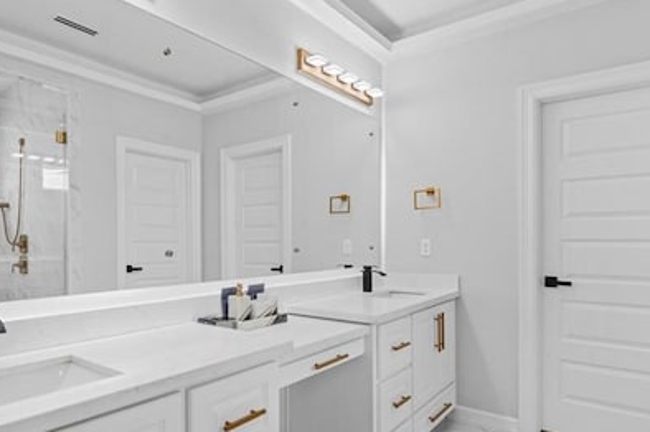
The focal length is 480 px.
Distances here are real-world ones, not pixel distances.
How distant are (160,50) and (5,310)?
114cm

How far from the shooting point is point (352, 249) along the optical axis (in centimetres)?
299

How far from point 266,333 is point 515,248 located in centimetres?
176

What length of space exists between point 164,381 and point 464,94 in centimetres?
257

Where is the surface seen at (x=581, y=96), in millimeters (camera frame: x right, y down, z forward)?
(1411, -653, 2722)

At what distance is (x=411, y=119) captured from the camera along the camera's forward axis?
3237mm

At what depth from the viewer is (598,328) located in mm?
2654

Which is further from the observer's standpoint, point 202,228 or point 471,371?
point 471,371

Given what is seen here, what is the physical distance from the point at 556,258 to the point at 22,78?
2703mm

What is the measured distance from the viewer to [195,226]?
2.03 meters

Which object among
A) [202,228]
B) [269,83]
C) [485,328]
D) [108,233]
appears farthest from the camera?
[485,328]

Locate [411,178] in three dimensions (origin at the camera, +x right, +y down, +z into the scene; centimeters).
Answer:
(57, -24, 321)

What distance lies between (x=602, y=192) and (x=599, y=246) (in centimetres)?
30

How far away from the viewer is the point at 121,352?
1.42 meters

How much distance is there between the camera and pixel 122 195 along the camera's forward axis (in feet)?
5.78

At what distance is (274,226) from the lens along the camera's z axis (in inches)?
96.6

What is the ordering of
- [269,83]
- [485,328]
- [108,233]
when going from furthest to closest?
[485,328], [269,83], [108,233]

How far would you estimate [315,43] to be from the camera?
2.84 meters

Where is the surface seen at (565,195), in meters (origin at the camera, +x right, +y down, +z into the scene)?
(1.36, -0.11, 2.76)

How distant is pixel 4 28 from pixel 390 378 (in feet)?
6.55

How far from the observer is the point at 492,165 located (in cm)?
292

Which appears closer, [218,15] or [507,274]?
[218,15]

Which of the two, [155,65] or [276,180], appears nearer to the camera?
[155,65]
